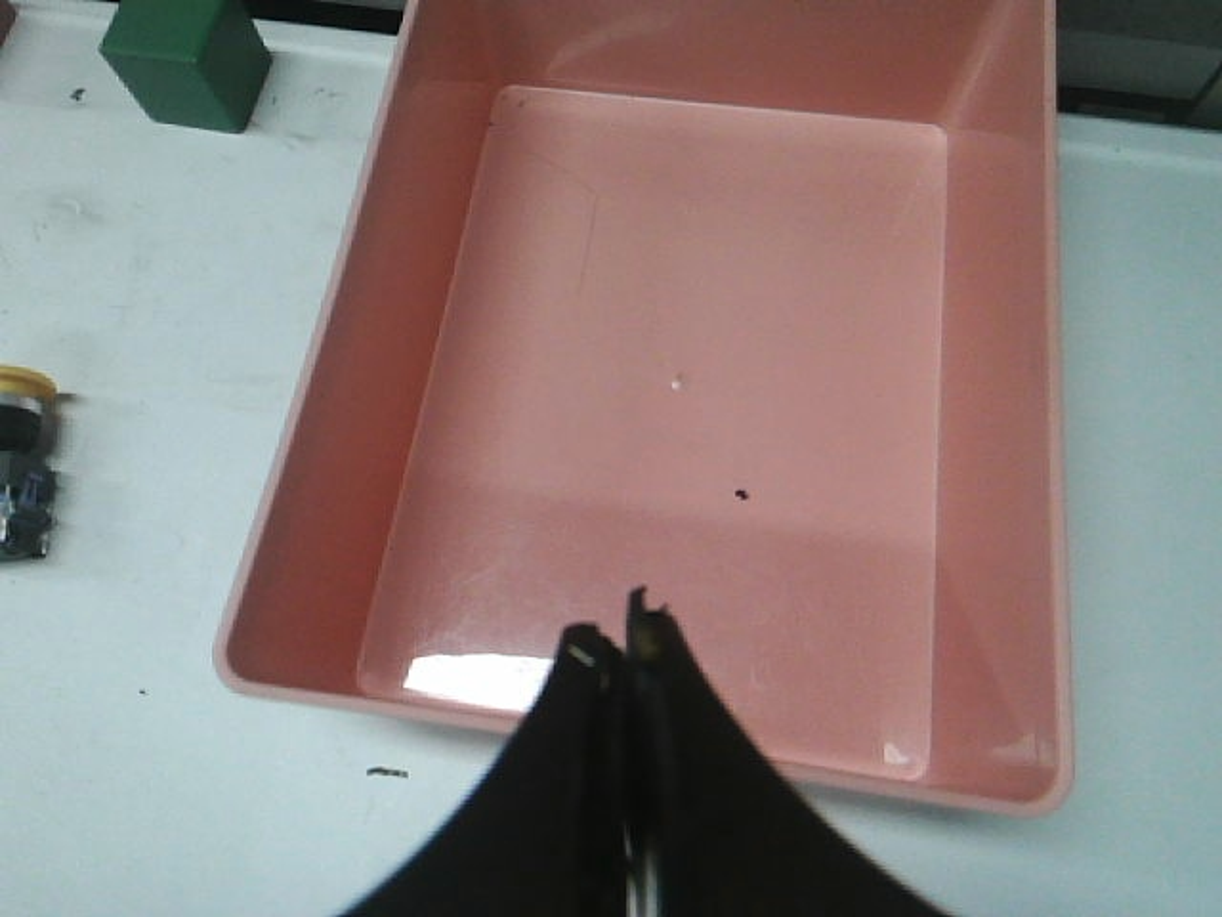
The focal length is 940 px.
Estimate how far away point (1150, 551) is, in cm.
37.6
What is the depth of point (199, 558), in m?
0.385
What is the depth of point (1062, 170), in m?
0.440
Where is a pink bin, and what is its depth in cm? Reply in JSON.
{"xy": [669, 402], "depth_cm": 39.9}
